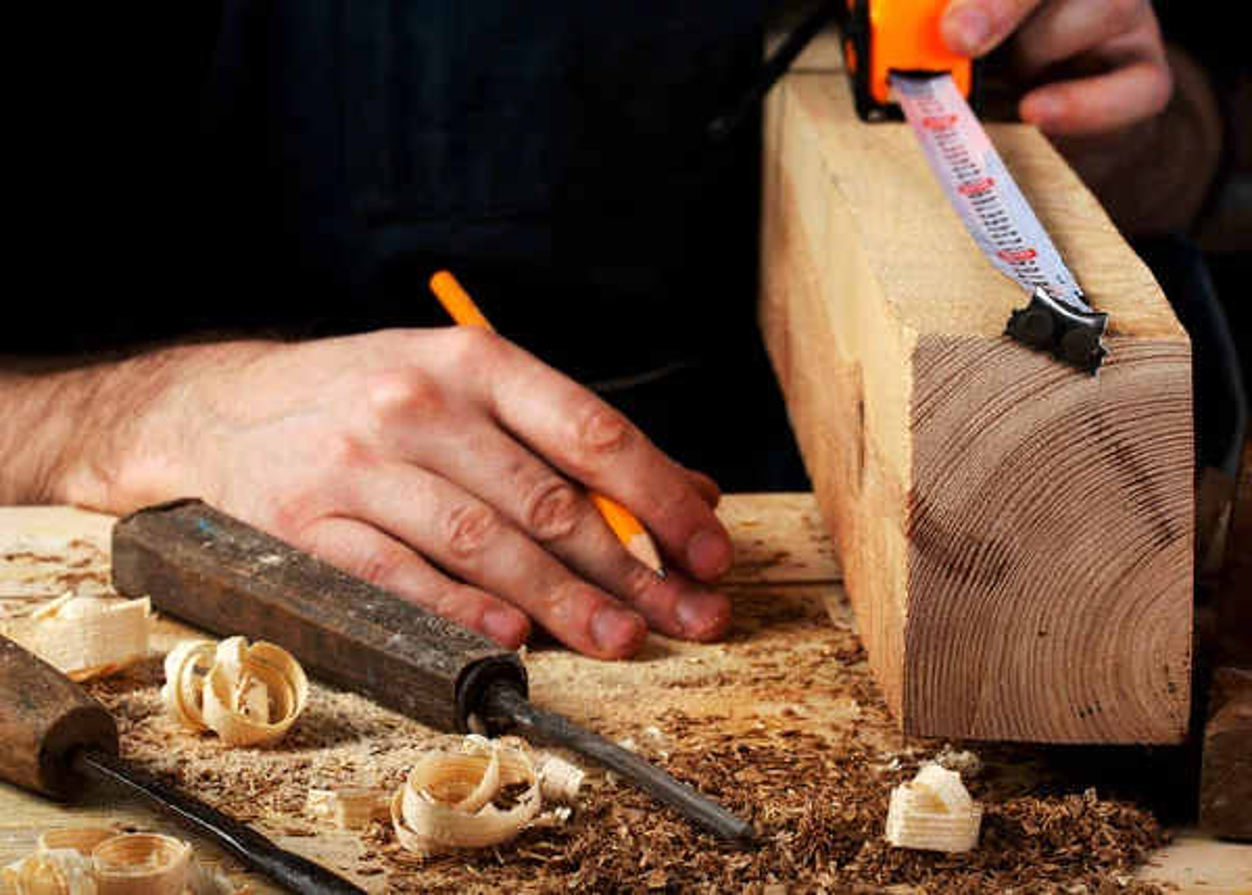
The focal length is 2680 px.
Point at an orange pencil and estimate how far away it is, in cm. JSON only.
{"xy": [599, 501], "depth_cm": 82.1}
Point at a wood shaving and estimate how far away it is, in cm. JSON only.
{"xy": [466, 797], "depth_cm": 69.7}
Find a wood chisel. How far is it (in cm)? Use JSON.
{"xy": [357, 637], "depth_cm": 74.8}
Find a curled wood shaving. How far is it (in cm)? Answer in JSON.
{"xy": [234, 689], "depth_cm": 73.6}
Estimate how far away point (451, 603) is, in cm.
78.9
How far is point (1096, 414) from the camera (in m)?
0.691
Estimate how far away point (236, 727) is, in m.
0.726
